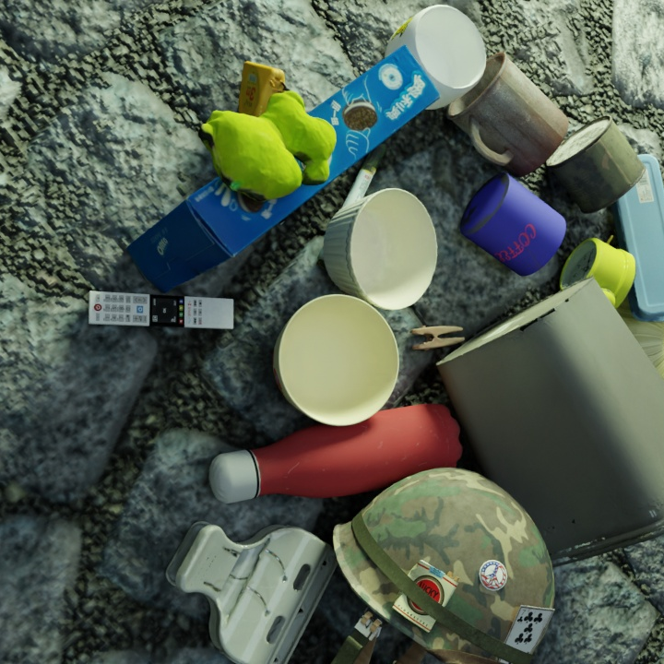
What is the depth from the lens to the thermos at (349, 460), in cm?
78.8
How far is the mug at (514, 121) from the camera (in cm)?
91.1
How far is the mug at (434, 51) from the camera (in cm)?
88.4
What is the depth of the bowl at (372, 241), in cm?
82.2
